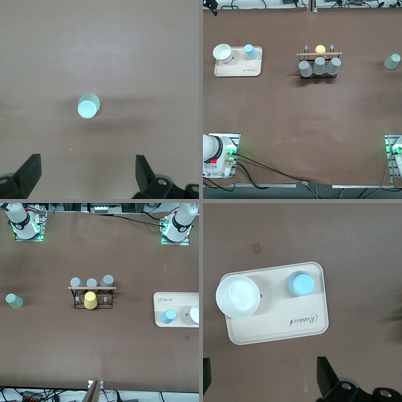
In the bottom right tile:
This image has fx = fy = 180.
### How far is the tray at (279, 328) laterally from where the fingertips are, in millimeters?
right: 20 mm

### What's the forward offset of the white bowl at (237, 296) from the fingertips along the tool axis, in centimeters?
36.4 cm

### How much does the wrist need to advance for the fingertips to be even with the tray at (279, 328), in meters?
0.382 m

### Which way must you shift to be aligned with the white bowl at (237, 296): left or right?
left

